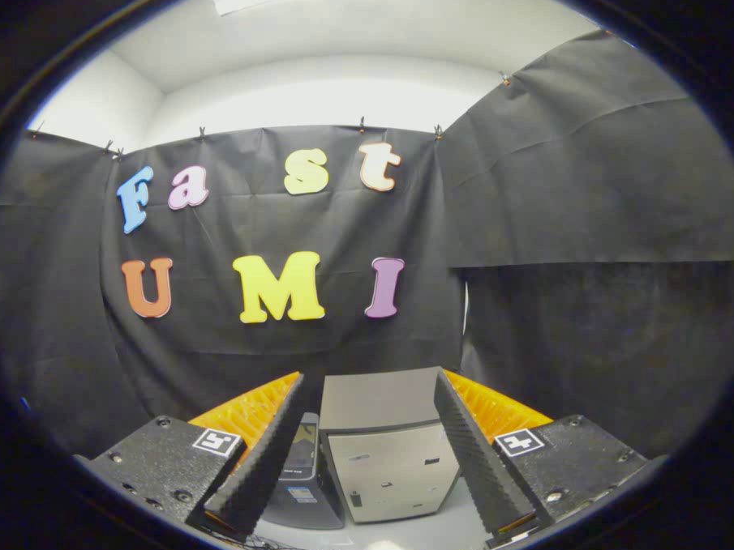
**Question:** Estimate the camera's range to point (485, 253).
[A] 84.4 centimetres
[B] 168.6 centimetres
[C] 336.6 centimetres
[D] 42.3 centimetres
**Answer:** [A]

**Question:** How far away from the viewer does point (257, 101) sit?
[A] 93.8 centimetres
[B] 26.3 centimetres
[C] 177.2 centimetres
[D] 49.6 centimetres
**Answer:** [A]

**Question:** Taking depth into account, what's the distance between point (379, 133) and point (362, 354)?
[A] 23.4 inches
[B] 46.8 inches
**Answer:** [B]

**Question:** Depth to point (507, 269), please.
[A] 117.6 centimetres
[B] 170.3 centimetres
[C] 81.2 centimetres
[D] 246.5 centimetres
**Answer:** [C]

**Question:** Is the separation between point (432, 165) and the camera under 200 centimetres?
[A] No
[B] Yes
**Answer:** [B]

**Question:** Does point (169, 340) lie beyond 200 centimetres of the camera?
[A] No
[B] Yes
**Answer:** [A]

